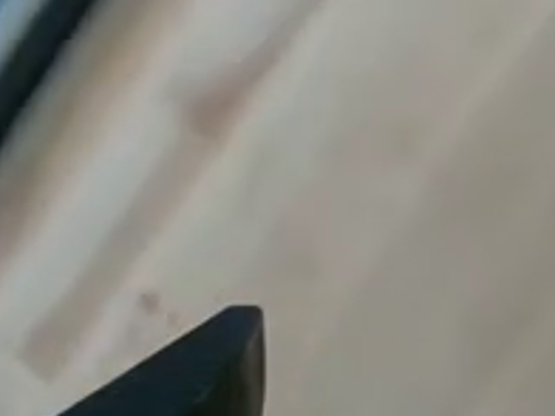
What's the z-distance of pixel [94, 281] from the camera? Tell me briefly.
Depth: 44 centimeters.
How much is the distance from pixel [165, 360] to pixel [94, 281]? Answer in a sentence.
They're about 36 centimeters apart.
I want to know how far pixel [165, 360] is from the camera. Answer in a sentence.
It's roughly 9 centimeters from the lens.
depth from camera for pixel [253, 134]
Answer in a sentence.
Pixel [253, 134] sits about 42 centimeters away.
Report the depth value at pixel [261, 219]. Answer in a sentence.
I'd estimate 41 centimeters.
Pixel [236, 168] to pixel [208, 108], how far? Answer in a sentence.
That's roughly 3 centimeters.
What is the distance between the camera and pixel [236, 168]? Tell me briefly.
Roughly 42 centimeters.
What's the camera's distance to pixel [227, 290]? Answer in a sentence.
The camera is 42 centimeters from pixel [227, 290].
